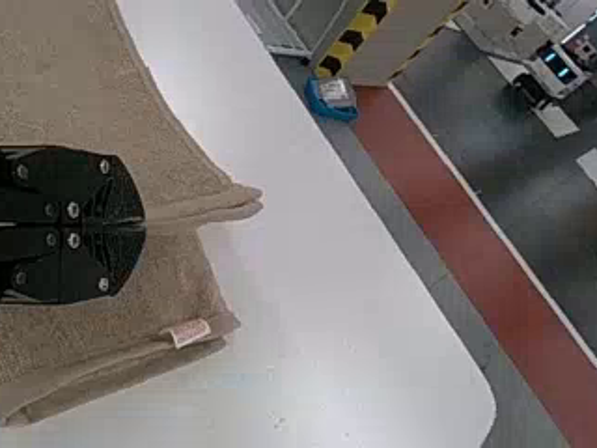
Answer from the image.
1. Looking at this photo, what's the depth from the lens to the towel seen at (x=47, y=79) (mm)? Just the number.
320
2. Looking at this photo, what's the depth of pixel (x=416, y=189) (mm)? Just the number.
2466
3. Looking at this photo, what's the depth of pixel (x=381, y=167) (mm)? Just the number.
2366
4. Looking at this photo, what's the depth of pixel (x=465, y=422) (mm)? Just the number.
413
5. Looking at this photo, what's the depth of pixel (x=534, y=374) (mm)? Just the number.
2157
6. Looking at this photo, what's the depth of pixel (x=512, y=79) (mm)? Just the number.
6261
